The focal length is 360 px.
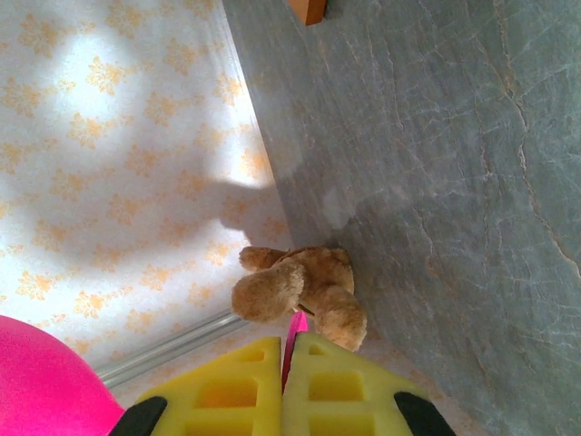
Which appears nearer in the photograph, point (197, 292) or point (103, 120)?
point (103, 120)

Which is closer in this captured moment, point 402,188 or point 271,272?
point 402,188

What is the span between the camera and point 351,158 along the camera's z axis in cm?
39.1

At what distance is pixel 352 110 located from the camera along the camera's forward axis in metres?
0.351

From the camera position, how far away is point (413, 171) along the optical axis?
0.985 feet

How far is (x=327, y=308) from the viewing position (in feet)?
1.355

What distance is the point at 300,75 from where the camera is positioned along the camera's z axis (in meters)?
0.429

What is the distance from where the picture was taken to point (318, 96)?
0.406 metres

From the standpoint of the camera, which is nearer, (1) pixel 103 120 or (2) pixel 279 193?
(1) pixel 103 120

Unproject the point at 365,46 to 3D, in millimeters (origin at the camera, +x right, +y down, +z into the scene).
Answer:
(66, -143, 295)

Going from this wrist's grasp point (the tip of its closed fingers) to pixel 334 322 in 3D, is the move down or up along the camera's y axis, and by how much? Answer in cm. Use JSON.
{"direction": "down", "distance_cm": 8.0}

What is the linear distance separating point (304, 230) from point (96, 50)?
44.9cm

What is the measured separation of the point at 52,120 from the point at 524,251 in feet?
2.118

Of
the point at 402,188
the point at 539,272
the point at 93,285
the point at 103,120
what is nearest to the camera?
the point at 539,272

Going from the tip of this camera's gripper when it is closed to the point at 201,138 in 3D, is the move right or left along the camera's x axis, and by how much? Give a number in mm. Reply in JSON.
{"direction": "left", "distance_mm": 154}

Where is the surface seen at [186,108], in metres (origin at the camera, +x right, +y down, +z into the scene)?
(-0.175, -0.194, 0.626)

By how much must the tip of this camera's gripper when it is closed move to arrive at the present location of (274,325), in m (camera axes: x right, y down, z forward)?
(-0.024, 0.179, 0.620)

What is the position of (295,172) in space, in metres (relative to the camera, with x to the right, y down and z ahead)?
(0.015, -0.076, 0.582)

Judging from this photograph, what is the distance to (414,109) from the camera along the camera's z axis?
0.271 metres

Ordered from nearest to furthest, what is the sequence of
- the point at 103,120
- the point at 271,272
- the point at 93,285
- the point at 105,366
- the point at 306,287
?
the point at 271,272 < the point at 306,287 < the point at 103,120 < the point at 93,285 < the point at 105,366

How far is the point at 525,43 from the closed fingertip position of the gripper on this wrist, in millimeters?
192

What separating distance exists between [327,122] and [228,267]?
42.0cm

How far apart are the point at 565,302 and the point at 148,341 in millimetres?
697

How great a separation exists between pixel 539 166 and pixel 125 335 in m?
0.721

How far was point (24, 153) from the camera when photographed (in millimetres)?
558

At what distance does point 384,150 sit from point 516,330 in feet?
0.585

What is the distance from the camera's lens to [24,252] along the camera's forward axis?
593 millimetres
